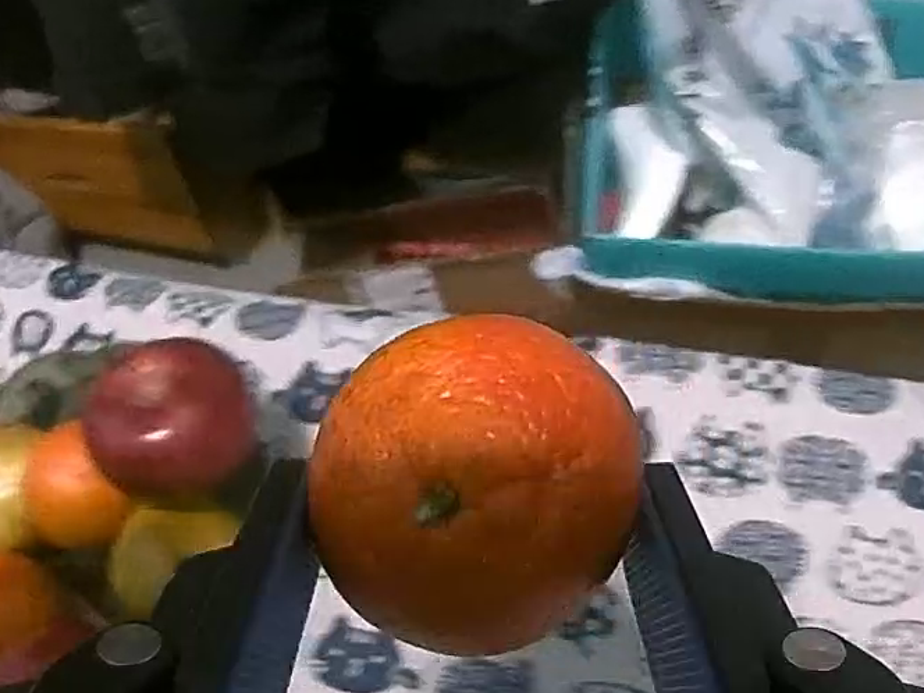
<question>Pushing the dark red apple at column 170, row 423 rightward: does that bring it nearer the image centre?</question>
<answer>Yes</answer>
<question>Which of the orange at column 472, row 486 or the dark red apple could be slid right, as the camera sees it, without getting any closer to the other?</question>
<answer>The orange</answer>
